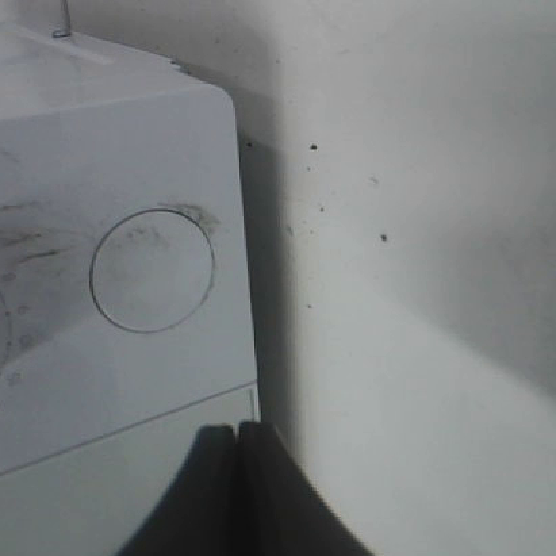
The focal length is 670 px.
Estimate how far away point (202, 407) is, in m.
0.207
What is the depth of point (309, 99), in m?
0.174
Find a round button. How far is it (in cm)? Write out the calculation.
Position in the image: (153, 267)
Edge pixels: (94, 300), (208, 243)
Apparent size = √((208 − 94)² + (300 − 243)²) = 127 px
Physical size ≈ 3.5 cm
Distance = focal length × physical size / apparent size = 670 × 3.5 / 127 = 18.5 cm
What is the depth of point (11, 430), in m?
0.181
